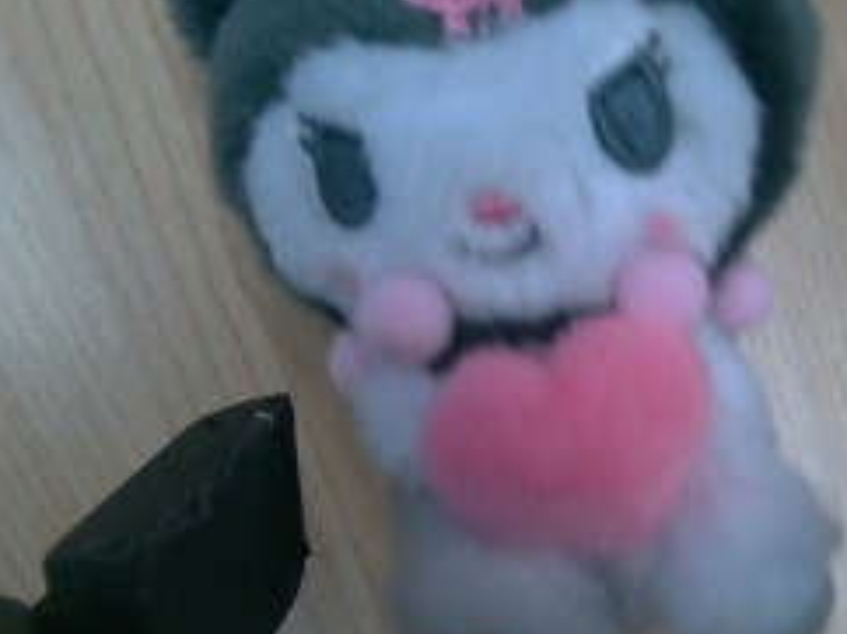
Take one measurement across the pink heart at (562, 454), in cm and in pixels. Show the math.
Physical size ≈ 2.4 cm
Opposite edges: (549, 544), (582, 322)
Size in pixels = √((582 − 549)² + (544 − 322)²) = 224 px
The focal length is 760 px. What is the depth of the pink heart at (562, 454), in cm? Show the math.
Depth = focal length × physical size ÷ size in pixels = 760 × 2.4 ÷ 224 = 8.1 cm
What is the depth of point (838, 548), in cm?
13.2
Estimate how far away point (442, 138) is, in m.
0.082
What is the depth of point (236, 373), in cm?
12.4
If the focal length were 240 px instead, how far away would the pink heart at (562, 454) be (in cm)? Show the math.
Depth = focal length × physical size ÷ size in pixels = 240 × 2.4 ÷ 224 = 2.6 cm
